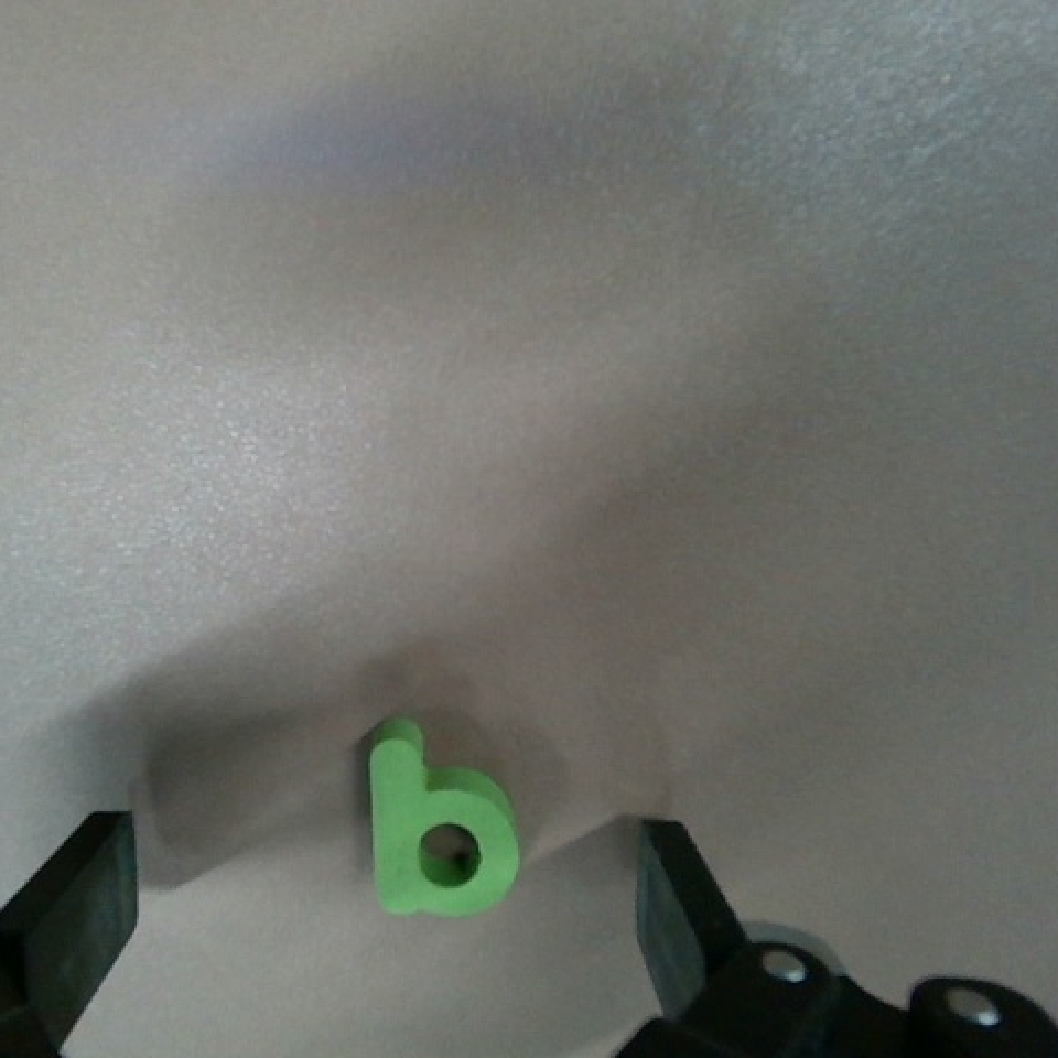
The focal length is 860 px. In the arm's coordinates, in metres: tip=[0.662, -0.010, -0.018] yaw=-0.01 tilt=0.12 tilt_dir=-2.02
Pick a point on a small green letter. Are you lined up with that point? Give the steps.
Small green letter: pixel (417, 799)
Spot straight below the gripper: (387, 861)
Error right in the picture ≈ 0.008 m
Error up in the picture ≈ 0.024 m
Picture right, in the arm's axes = (cos(yaw), sin(yaw)) = (cos(-0.01), sin(-0.01)) = (1.000, -0.010)
Picture up, in the arm's axes = (-sin(yaw), cos(yaw)) = (0.010, 1.000)
Move = error right × picture right + error up × picture up = 0.008 × (1.000, -0.010) + 0.024 × (0.010, 1.000) = (0.008, 0.024) m
Goal = tip + move = (0.662, -0.010) + (0.008, 0.024) = (0.670, 0.014) m
Length of the move = √(0.008² + 0.024²) = 0.025 m
Lined up (within 0.02 m)? 0.025 ≥ 0.02, so no
